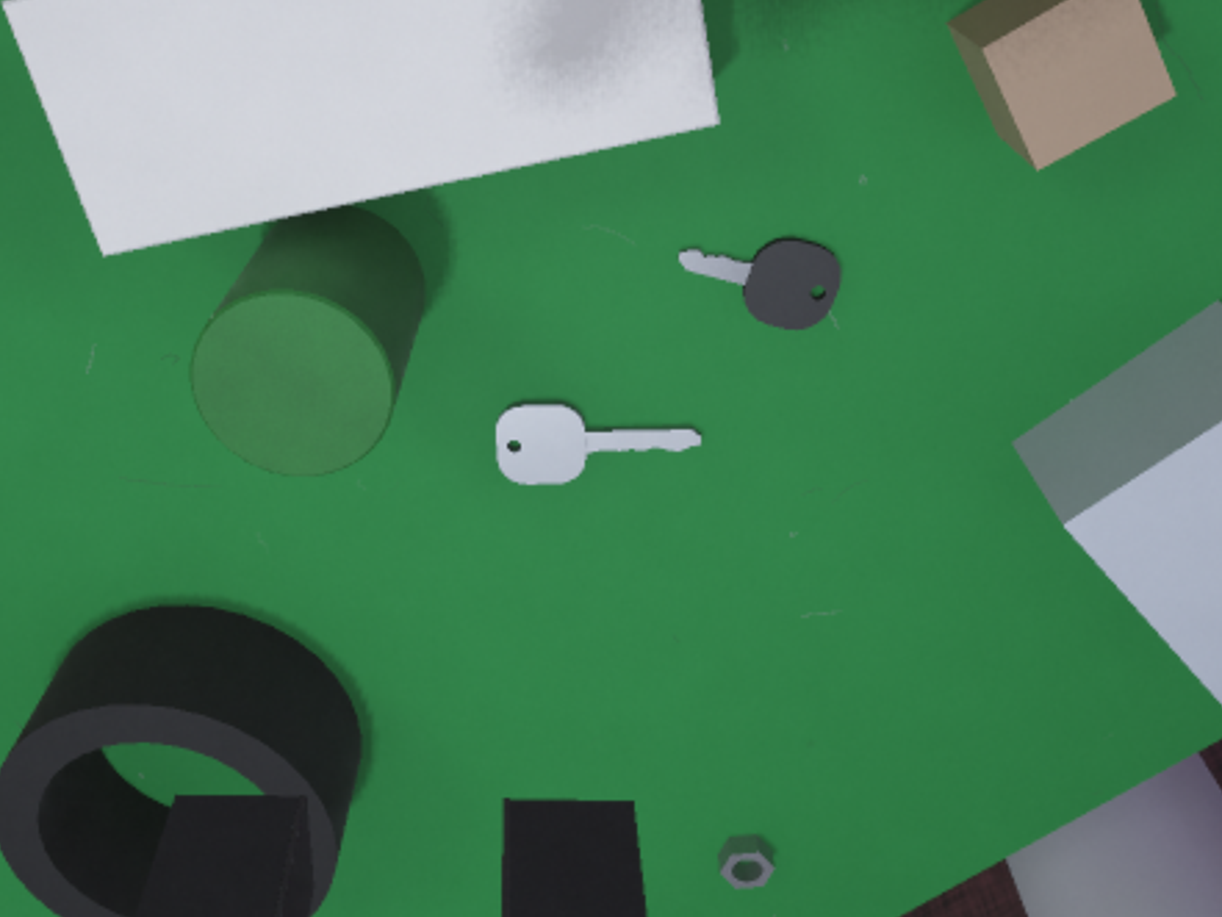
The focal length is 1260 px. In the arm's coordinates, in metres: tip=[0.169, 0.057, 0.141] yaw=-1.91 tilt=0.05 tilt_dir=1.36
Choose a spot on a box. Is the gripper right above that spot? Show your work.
Box: at (378, 45)
Where the gripper would land: (512, 215)
Offset right in the image ≈ -0.028 m
Offset up in the image ≈ 0.049 m
Image right, in the arm's axes = (cos(yaw), sin(yaw)) = (cos(-1.91), sin(-1.91)) = (-0.333, -0.943)
Image up, in the arm's axes = (-sin(yaw), cos(yaw)) = (0.943, -0.333)
Move = offset right × image right + offset up × image up = -0.028 × (-0.333, -0.943) + 0.049 × (0.943, -0.333) = (0.056, 0.010) m
New position = tip + move = (0.169, 0.057) + (0.056, 0.010) = (0.225, 0.067) m
Length of the move = √(0.056² + 0.010²) = 0.057 m
Lined up (within 0.02 m)? 0.057 ≥ 0.02, so no
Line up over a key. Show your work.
Key: at (569, 441)
Where the gripper would land: (512, 215)
Offset right in the image ≈ 0.017 m
Offset up in the image ≈ -0.064 m
Image right, in the arm's axes = (cos(yaw), sin(yaw)) = (cos(-1.91), sin(-1.91)) = (-0.333, -0.943)
Image up, in the arm's axes = (-sin(yaw), cos(yaw)) = (0.943, -0.333)
Move = offset right × image right + offset up × image up = 0.017 × (-0.333, -0.943) + (-0.064) × (0.943, -0.333) = (-0.066, 0.005) m
New position = tip + move = (0.169, 0.057) + (-0.066, 0.005) = (0.103, 0.062) m
Length of the move = √((-0.066)² + 0.005²) = 0.066 m
Already lined up (within 0.02 m)? 0.066 ≥ 0.02, so no
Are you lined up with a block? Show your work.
Block: at (1062, 56)
Where the gripper would land: (512, 215)
Offset right in the image ≈ 0.120 m
Offset up in the image ≈ 0.048 m
Image right, in the arm's axes = (cos(yaw), sin(yaw)) = (cos(-1.91), sin(-1.91)) = (-0.333, -0.943)
Image up, in the arm's axes = (-sin(yaw), cos(yaw)) = (0.943, -0.333)
Move = offset right × image right + offset up × image up = 0.120 × (-0.333, -0.943) + 0.048 × (0.943, -0.333) = (0.005, -0.129) m
New position = tip + move = (0.169, 0.057) + (0.005, -0.129) = (0.174, -0.072) m
Length of the move = √(0.005² + (-0.129)²) = 0.129 m
Lined up (within 0.02 m)? 0.129 ≥ 0.02, so no
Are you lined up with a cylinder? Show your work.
Cylinder: at (311, 342)
Where the gripper would land: (512, 215)
Offset right in the image ≈ -0.041 m
Offset up in the image ≈ -0.010 m
Image right, in the arm's axes = (cos(yaw), sin(yaw)) = (cos(-1.91), sin(-1.91)) = (-0.333, -0.943)
Image up, in the arm's axes = (-sin(yaw), cos(yaw)) = (0.943, -0.333)
Move = offset right × image right + offset up × image up = -0.041 × (-0.333, -0.943) + (-0.010) × (0.943, -0.333) = (0.004, 0.042) m
New position = tip + move = (0.169, 0.057) + (0.004, 0.042) = (0.173, 0.099) m
Length of the move = √(0.004² + 0.042²) = 0.042 m
Lined up (within 0.02 m)? 0.042 ≥ 0.02, so no
